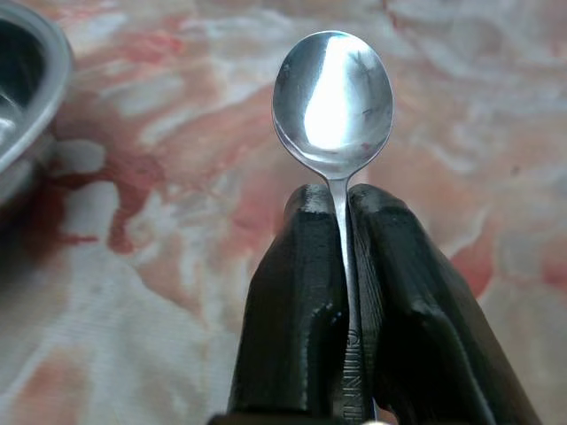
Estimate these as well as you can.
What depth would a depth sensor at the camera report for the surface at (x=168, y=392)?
Maybe 10.1 centimetres.
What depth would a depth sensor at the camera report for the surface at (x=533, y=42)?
Maybe 23.9 centimetres.
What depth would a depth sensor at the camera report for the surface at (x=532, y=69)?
Maybe 21.7 centimetres.
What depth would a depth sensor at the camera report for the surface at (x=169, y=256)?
Maybe 12.8 centimetres.
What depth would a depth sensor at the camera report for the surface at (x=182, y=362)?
Maybe 10.6 centimetres.
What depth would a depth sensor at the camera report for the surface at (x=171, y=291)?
Maybe 12.0 centimetres.
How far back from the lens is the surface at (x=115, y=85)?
19.0 centimetres, roughly.
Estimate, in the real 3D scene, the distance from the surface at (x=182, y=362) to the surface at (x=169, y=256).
They're about 3.8 centimetres apart.
